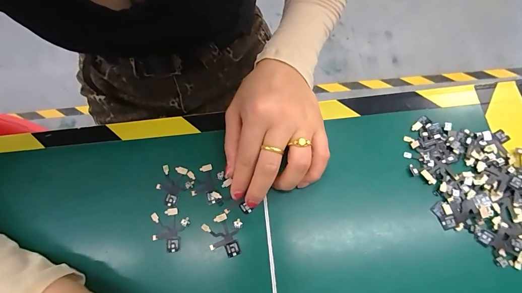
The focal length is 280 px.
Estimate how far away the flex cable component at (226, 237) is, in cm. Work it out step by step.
Edges: (201, 226), (242, 226)
True span ≈ 3.4 cm
Span in pixels = 242 − 201 = 41 px
Distance = focal length × true span ÷ span in pixels = 280 × 3.4 ÷ 41 = 23.2 cm
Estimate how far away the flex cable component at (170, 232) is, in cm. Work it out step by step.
Edges: (170, 208), (170, 252)
True span ≈ 3.7 cm
Span in pixels = 252 − 208 = 44 px
Distance = focal length × true span ÷ span in pixels = 280 × 3.7 ÷ 44 = 23.5 cm
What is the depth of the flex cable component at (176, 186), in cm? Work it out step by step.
Edges: (167, 164), (167, 207)
True span ≈ 3.8 cm
Span in pixels = 207 − 164 = 43 px
Distance = focal length × true span ÷ span in pixels = 280 × 3.8 ÷ 43 = 24.7 cm
